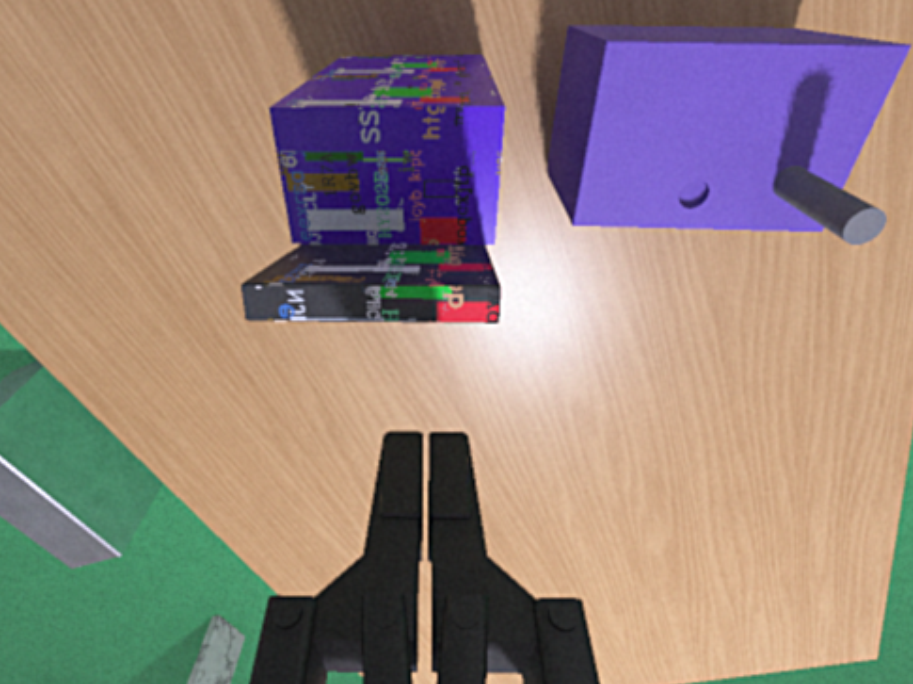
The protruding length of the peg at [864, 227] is 4.7 cm.
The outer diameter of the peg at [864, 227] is 1.2 cm.
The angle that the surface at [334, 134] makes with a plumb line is 90 deg.
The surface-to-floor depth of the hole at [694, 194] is 0.4 cm.
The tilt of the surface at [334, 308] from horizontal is 13 deg.
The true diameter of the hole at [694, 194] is 1.1 cm.
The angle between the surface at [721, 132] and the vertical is 90 deg.
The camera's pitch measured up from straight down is 33 deg.
